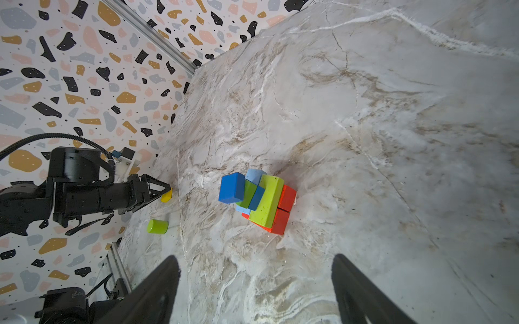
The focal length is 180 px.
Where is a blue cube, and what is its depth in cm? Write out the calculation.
Position in the image: (233, 181)
Edge pixels: (220, 186), (244, 189)
Size in pixels = sqrt((244 - 220)^2 + (189 - 186)^2) = 24 px
Physical size: about 3.1 cm
Distance from the camera = focal length * physical size / size in pixels = 180 * 3.1 / 24 = 23.2 cm
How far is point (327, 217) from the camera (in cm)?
22.0
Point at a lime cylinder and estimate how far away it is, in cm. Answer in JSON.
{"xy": [157, 226], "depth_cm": 43.8}
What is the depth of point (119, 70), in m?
0.655
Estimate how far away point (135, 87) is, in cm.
69.1
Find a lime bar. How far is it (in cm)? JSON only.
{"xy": [262, 216], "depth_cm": 22.6}
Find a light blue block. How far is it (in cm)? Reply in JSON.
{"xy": [255, 173], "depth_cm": 26.2}
